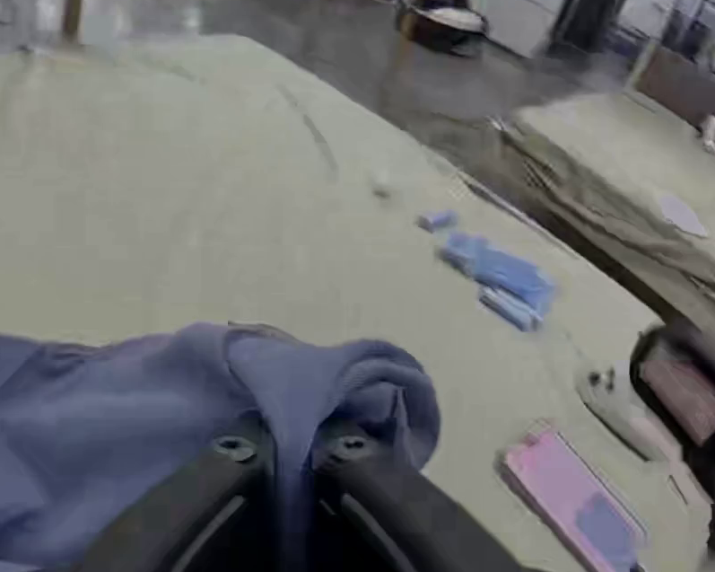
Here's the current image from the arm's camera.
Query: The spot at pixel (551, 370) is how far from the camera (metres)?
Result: About 0.545 metres.
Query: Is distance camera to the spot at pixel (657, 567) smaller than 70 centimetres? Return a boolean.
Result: True
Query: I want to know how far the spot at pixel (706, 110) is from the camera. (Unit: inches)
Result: About 98.9 inches.
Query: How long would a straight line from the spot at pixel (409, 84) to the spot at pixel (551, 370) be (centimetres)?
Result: About 260.3 centimetres.
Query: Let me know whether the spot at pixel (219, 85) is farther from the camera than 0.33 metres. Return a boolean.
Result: True
